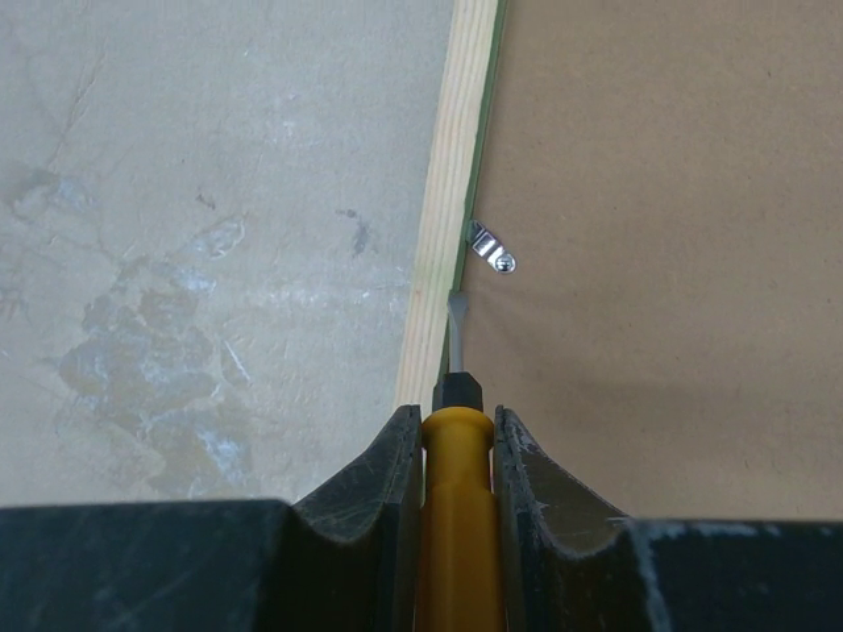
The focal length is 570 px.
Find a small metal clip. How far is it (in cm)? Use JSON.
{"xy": [488, 246], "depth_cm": 20.0}
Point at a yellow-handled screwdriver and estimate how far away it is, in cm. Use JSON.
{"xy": [460, 602], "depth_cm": 9.5}
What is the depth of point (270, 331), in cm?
23.2
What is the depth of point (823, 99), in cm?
17.6
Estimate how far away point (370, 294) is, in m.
0.221
